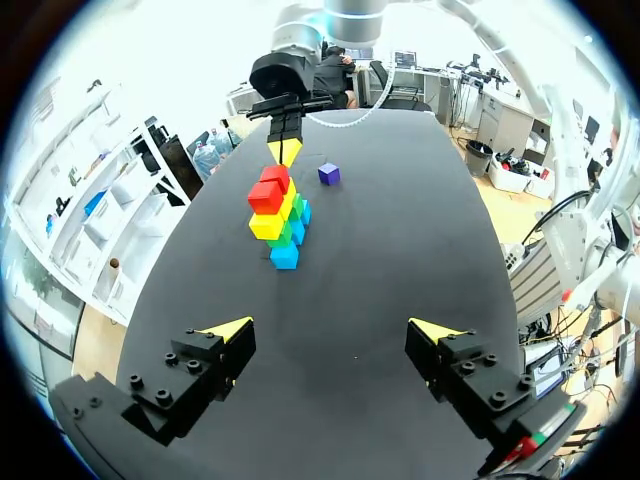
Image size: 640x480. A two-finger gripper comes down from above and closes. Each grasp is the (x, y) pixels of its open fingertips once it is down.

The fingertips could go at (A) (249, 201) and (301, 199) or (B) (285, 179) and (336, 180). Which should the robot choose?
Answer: A

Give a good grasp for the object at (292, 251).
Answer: [[250, 210], [299, 181]]

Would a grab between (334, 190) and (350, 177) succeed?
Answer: No

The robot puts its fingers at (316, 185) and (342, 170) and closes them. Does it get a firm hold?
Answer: Yes

